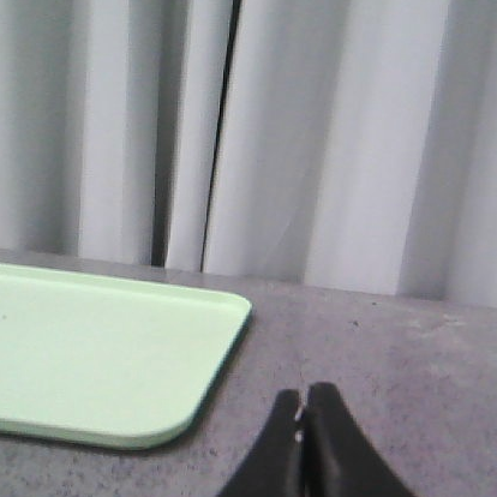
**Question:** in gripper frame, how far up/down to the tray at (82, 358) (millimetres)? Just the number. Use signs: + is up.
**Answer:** -142

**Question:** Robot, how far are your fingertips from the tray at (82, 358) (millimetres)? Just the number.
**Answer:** 359

